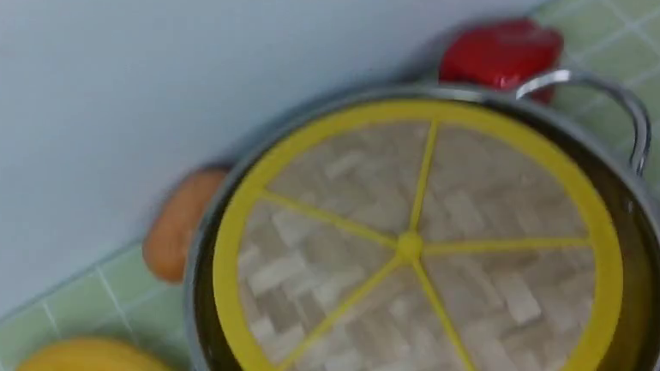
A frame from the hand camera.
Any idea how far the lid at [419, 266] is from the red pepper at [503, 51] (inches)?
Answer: 7.1 inches
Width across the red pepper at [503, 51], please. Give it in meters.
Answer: 0.073 meters
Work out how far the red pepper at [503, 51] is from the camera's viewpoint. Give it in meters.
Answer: 0.501 meters
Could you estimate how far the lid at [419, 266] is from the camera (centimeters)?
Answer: 41.4 centimeters
